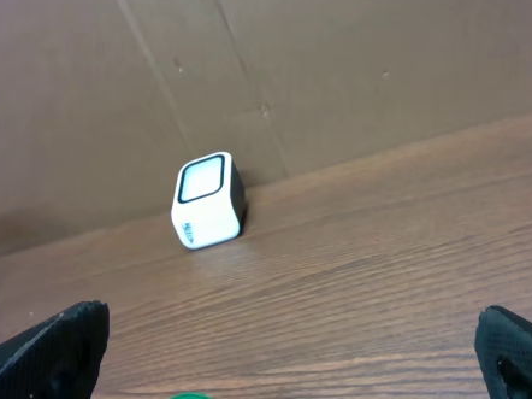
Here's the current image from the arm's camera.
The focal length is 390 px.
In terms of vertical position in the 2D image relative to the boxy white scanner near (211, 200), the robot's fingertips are further down.
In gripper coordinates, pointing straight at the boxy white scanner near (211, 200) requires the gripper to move down.
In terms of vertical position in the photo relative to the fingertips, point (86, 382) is further down.
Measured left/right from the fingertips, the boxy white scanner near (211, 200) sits 110 millimetres left.
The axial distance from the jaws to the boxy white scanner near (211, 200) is 393 millimetres.
